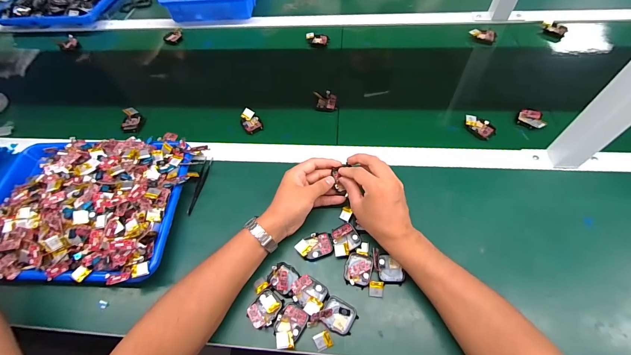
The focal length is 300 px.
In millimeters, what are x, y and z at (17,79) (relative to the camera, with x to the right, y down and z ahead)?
(-1044, -341, 1038)

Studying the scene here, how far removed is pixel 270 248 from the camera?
42.0 centimetres

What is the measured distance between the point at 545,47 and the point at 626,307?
578mm

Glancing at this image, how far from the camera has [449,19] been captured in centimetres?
72.9

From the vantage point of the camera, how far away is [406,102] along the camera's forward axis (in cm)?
111.4

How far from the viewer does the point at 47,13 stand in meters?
0.809

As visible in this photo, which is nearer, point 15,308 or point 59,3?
point 15,308

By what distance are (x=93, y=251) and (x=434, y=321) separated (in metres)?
0.484

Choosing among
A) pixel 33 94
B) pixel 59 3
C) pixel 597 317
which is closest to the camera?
pixel 597 317

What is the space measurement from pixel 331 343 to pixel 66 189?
451mm

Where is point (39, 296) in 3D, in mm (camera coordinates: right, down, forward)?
(-402, 174, 432)

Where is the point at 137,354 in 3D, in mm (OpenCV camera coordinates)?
(-196, 195, 326)

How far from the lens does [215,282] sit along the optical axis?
37.8 cm

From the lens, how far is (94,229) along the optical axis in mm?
421

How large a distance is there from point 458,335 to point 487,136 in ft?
1.155

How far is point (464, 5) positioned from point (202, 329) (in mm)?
1141

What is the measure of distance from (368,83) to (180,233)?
88.3 cm

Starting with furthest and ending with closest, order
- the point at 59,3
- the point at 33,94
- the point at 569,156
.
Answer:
the point at 33,94, the point at 59,3, the point at 569,156

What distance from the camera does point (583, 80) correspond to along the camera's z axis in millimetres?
658

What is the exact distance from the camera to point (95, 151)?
50.3cm

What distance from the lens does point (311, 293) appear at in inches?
16.43
